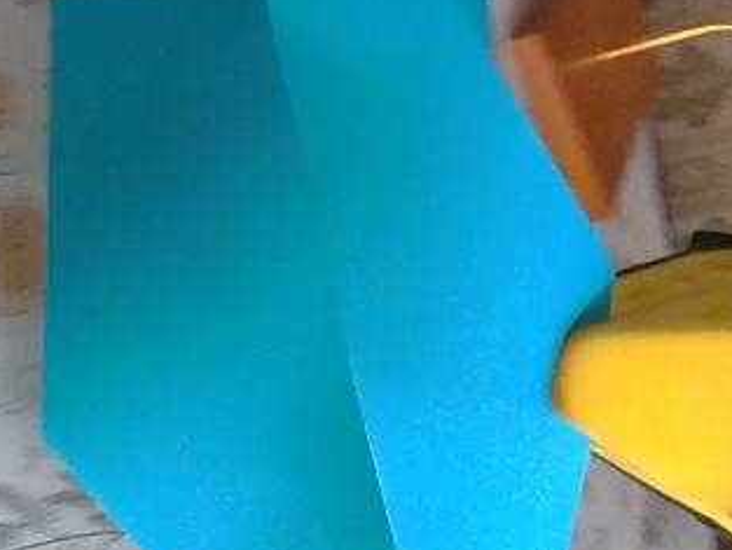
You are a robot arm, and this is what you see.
1. Tell which is farther away: point (x=478, y=113) or point (x=667, y=190).
Options: point (x=478, y=113) | point (x=667, y=190)
point (x=667, y=190)
2. How much distance separates the camera from point (x=623, y=375)?
Options: 84 millimeters | 155 millimeters
155 millimeters
3. Is the separation between point (x=337, y=363) and the camera under 100 millimeters?
Options: No | Yes
No
4. Compute the depth of point (x=716, y=335) in camera coordinates.
Options: 150 millimeters | 565 millimeters | 291 millimeters | 1099 millimeters
150 millimeters
5. What's the range from the camera to point (x=431, y=132)?
Options: 220 millimeters | 92 millimeters | 142 millimeters
142 millimeters
6. Tell me the distance from the camera to point (x=405, y=99).
Options: 301 millimeters | 652 millimeters | 139 millimeters
139 millimeters
